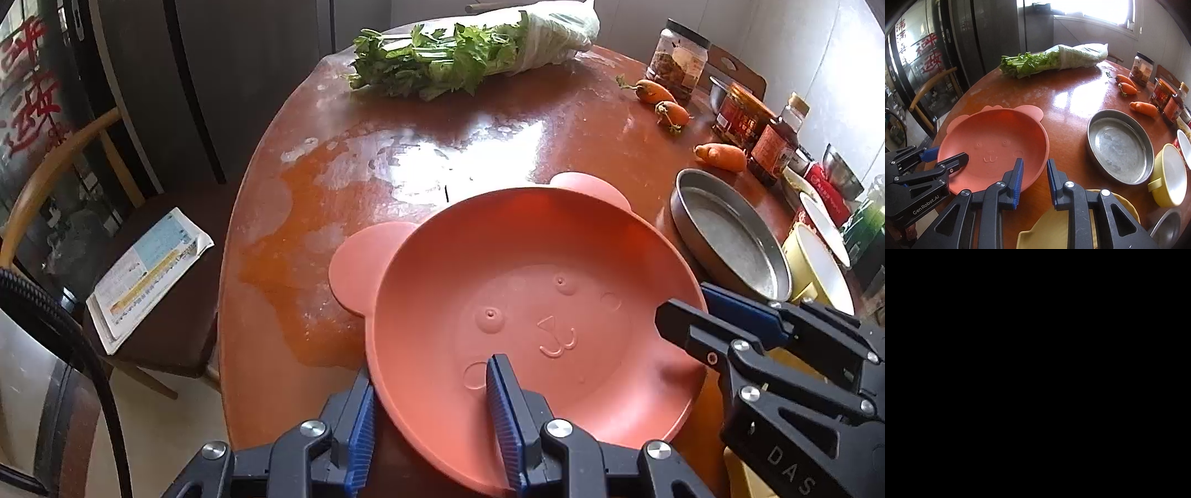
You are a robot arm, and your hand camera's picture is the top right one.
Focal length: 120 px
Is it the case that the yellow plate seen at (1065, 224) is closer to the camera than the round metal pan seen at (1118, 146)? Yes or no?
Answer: yes
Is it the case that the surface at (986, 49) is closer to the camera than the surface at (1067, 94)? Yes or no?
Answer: no
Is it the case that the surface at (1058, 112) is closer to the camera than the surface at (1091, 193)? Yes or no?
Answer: no
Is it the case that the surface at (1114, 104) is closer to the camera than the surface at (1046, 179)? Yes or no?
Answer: no
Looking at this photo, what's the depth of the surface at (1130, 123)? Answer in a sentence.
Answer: The surface at (1130, 123) appears at a camera distance of 174 mm.
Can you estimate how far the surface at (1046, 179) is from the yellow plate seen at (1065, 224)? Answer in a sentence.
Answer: The actual distance between the yellow plate seen at (1065, 224) and the surface at (1046, 179) is close to 63 mm.
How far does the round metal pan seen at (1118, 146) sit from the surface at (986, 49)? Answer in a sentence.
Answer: From the surface at (986, 49) to the round metal pan seen at (1118, 146) it is 1145 mm.
